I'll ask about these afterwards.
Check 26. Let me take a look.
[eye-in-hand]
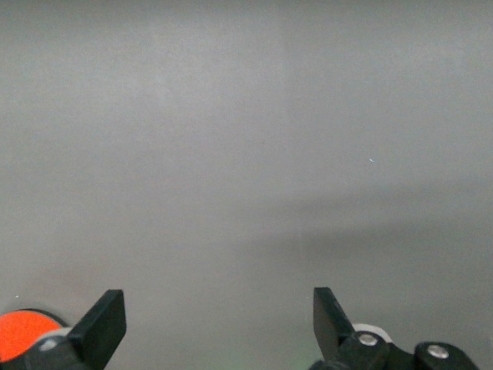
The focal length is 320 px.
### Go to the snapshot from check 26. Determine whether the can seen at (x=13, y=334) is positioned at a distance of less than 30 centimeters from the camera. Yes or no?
No

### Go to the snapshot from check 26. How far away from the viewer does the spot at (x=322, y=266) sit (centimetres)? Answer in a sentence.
That's 60.6 centimeters.

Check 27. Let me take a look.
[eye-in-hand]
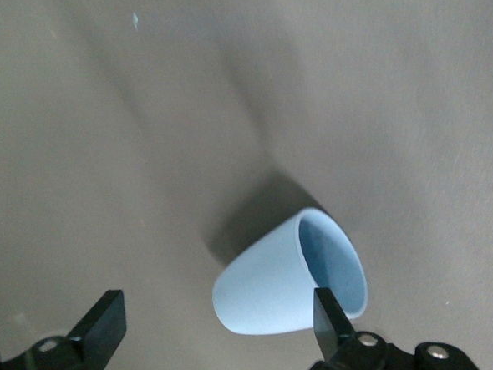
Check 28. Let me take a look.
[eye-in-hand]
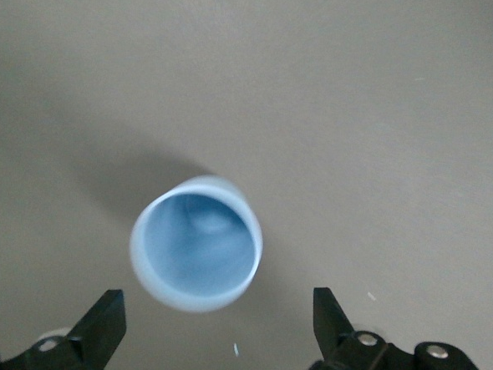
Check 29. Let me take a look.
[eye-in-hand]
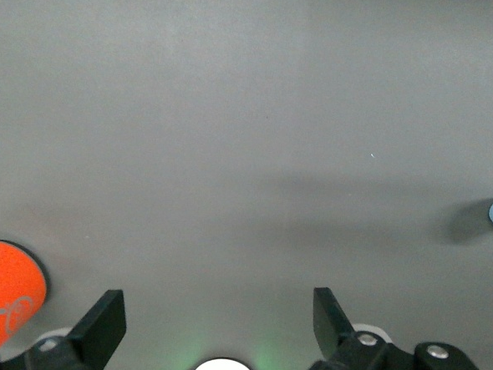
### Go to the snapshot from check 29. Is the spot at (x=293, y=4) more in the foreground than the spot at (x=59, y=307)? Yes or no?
Yes

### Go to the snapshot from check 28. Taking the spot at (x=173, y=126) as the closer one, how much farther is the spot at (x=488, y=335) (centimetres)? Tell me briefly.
5.6 centimeters farther.

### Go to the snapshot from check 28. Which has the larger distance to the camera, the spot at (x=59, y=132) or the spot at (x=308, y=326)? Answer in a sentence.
The spot at (x=308, y=326) is farther.

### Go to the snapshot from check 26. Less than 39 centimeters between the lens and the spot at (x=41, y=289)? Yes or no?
No

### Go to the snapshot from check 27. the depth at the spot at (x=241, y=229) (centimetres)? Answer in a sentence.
It's 28.0 centimeters away.

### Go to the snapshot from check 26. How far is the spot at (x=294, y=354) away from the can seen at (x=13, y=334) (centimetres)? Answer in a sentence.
It comes to 52.5 centimeters.

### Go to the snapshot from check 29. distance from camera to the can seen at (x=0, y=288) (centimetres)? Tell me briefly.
Roughly 54.8 centimeters.

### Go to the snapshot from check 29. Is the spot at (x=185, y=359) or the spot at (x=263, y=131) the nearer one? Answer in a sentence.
The closer one is the spot at (x=263, y=131).

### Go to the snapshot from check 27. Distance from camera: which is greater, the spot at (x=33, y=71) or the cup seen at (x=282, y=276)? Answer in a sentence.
The spot at (x=33, y=71) is further away.

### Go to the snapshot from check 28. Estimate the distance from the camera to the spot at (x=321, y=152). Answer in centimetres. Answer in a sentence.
I'd say 29.3 centimeters.

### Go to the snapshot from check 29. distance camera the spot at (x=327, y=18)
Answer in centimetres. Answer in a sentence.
It's about 49.9 centimeters away.

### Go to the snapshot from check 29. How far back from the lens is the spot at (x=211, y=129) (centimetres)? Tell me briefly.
Somewhere near 55.3 centimeters.

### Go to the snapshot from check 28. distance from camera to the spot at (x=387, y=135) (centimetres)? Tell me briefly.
Estimated at 29.3 centimeters.

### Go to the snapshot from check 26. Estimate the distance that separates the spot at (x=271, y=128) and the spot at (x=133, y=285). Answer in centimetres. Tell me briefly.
Somewhere around 39.8 centimeters.

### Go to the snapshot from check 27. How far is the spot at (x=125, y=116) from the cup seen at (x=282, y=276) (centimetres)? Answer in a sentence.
They're about 17.8 centimeters apart.

